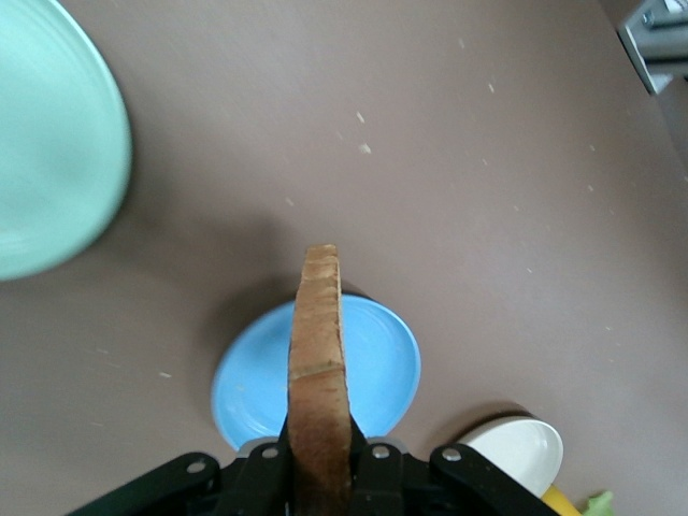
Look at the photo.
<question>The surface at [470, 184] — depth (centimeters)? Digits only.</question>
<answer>39.0</answer>
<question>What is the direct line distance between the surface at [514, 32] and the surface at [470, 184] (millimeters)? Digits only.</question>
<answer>130</answer>
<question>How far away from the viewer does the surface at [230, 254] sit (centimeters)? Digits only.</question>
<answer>35.0</answer>
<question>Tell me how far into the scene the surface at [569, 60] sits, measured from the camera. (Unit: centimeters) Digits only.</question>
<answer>37.0</answer>
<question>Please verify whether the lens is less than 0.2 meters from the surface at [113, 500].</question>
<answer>yes</answer>
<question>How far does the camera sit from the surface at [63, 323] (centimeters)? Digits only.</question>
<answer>33.1</answer>
